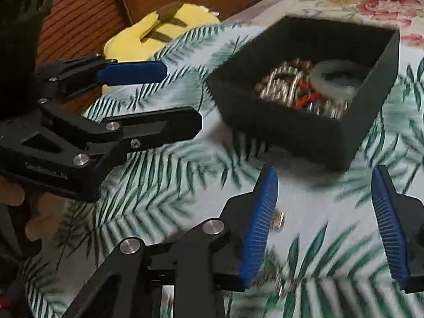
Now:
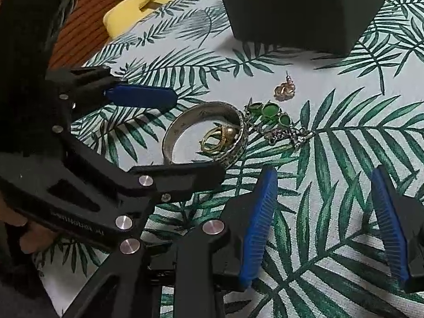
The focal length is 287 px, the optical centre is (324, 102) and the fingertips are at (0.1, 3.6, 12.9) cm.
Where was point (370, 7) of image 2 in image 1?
[376, 100]
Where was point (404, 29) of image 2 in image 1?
[415, 129]
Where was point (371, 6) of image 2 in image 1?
[378, 97]
